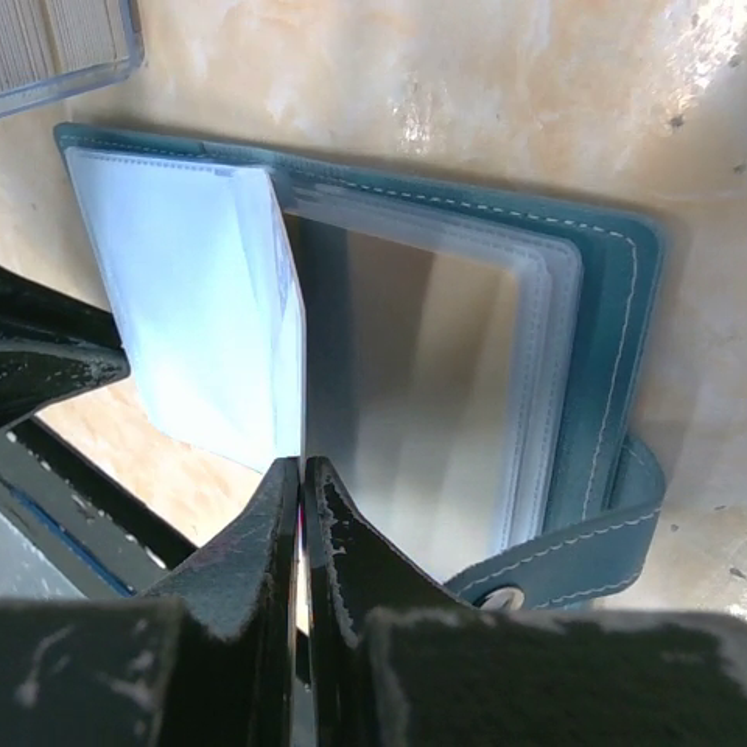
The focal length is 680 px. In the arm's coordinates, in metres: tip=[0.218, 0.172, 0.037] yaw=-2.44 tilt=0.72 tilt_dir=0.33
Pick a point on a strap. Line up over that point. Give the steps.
Strap: pixel (571, 567)
Where the gripper would land: (376, 411)
Offset right in the image ≈ 0.056 m
Offset up in the image ≈ 0.005 m (measured in the arm's xy plane; from this camera angle, the point appears below the landing spot)
Image right, in the arm's axes = (cos(yaw), sin(yaw)) = (cos(-2.44), sin(-2.44)) = (-0.764, -0.645)
Image up, in the arm's axes = (-sin(yaw), cos(yaw)) = (0.645, -0.764)
Move = offset right · image right + offset up · image up = 0.056 · (-0.764, -0.645) + 0.005 · (0.645, -0.764) = (-0.040, -0.040) m
Target = tip + move = (0.218, 0.172) + (-0.040, -0.040) = (0.178, 0.132) m
Length of the move = √((-0.040)² + (-0.040)²) = 0.057 m
Lined up before moving (within 0.02 m)? 0.057 ≥ 0.02, so no
